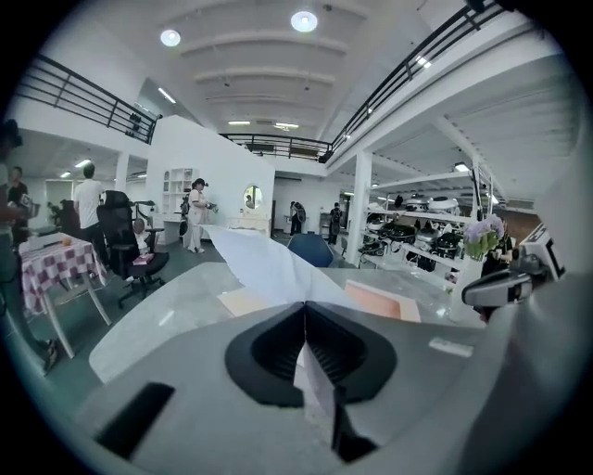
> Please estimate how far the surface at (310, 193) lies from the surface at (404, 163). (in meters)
3.30 metres.
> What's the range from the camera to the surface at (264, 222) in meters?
3.00 metres.
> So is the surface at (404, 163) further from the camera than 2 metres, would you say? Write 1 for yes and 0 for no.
1
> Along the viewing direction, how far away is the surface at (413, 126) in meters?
1.32 metres.
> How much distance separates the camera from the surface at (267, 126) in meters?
6.36 metres.
